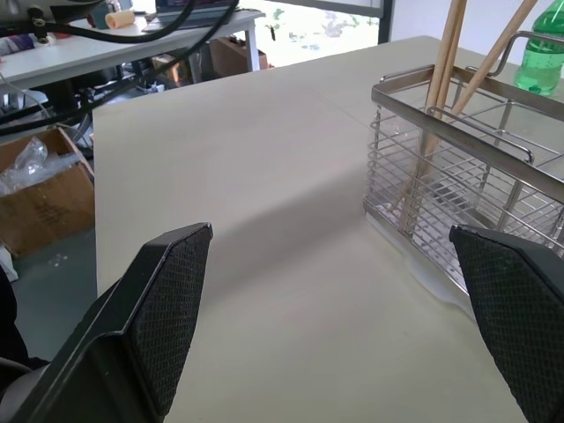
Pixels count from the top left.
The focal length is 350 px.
Depth-wise, how much farther is the spot at (426, 75) than the spot at (485, 157)? Use centimetres. Round it. Don't use digits.
ten centimetres
How far away does the spot at (147, 313) sit from the point where this was shot? Use centimetres. Round it. Don't use digits.
six centimetres
Find the depth of the spot at (417, 195). Use centimetres. Round it. Don't use digits.
twenty-nine centimetres
Tell me the distance from the camera to the spot at (63, 173). Use centimetres. Round it. Don't use digits.
one hundred twenty-three centimetres
I want to know how far the spot at (417, 195) is from the spot at (63, 173). Use centimetres. Round it. Don't use digits.
one hundred thirty centimetres
I want to know how far the spot at (537, 397) is from the spot at (147, 313). Use centimetres. Round it. Don't use digits.
eight centimetres
